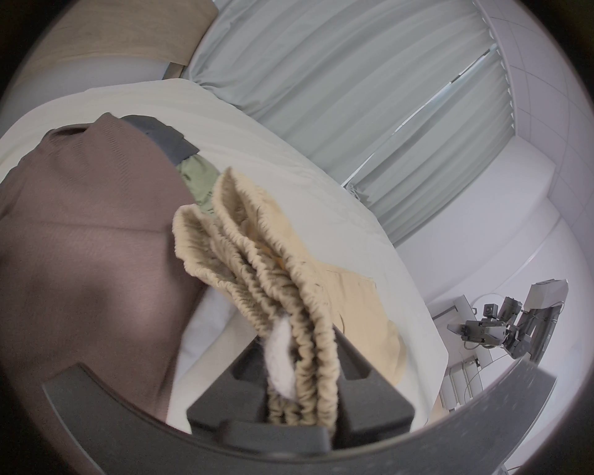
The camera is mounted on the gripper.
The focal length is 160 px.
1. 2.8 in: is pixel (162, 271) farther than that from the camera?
Yes.
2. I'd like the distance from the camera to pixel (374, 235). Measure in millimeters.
I'd say 903 mm.
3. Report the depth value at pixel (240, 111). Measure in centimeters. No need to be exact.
Roughly 79 cm.
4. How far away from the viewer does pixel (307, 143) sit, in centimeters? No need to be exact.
Pixel (307, 143) sits about 106 cm away.
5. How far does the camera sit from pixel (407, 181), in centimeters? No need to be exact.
It's roughly 135 cm from the lens.
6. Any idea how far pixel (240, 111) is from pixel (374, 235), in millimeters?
About 1112 mm.
